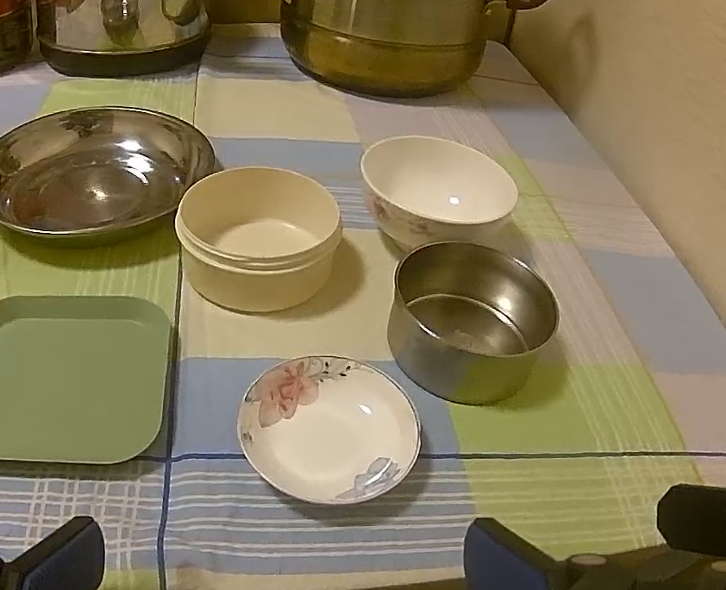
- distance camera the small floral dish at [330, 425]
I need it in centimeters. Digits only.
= 37.8
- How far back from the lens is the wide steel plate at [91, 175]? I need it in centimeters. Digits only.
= 53.7
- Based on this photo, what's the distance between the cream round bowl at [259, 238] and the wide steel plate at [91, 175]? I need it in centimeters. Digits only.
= 17.5
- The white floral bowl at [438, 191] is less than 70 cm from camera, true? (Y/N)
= Y.
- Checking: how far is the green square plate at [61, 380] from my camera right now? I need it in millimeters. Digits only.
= 374
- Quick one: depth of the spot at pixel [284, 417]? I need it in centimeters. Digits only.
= 37.7
